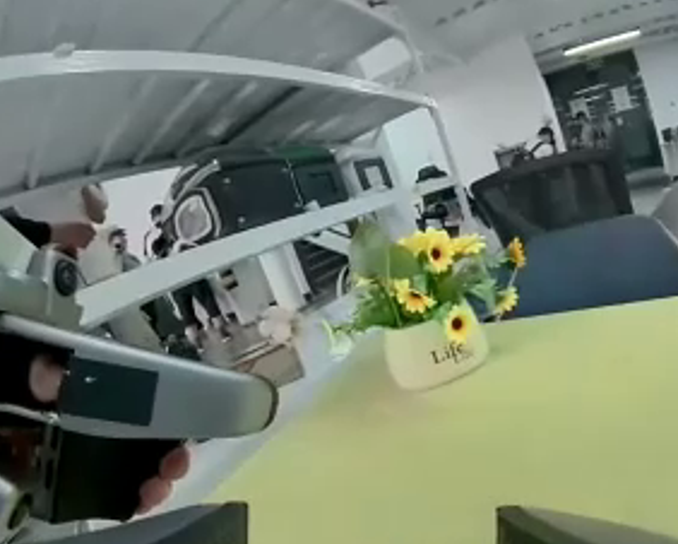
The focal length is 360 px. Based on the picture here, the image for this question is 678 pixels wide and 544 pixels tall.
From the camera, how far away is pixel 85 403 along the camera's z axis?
4.19 inches

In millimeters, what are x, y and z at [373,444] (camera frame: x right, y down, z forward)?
(34, 169, 330)

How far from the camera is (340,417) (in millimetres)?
407

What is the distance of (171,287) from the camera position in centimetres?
63.1

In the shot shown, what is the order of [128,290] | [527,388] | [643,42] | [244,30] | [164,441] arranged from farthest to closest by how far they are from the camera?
[643,42], [244,30], [128,290], [527,388], [164,441]

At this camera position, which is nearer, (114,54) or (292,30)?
(114,54)

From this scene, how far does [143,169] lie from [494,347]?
4.153 feet

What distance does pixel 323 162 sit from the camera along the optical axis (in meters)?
1.24

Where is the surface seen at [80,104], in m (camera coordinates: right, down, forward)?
(-0.557, -0.378, 0.689)

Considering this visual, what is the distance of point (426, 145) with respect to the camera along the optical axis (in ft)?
18.12

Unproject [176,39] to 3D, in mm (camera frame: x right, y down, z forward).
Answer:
(-611, -891, 1244)

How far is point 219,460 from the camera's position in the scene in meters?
0.61

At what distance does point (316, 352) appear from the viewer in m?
1.01

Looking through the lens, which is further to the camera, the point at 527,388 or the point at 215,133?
the point at 215,133

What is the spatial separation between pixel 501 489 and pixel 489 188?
1.05m

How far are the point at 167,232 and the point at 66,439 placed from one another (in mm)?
927

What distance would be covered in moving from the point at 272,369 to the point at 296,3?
54.10 inches

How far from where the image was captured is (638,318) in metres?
0.35

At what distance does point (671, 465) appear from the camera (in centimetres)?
16.3

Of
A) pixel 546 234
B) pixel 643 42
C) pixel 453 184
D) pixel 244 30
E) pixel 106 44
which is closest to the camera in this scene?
pixel 546 234

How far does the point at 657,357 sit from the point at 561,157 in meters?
0.79

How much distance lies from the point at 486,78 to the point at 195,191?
5528 millimetres

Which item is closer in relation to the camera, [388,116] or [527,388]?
[527,388]
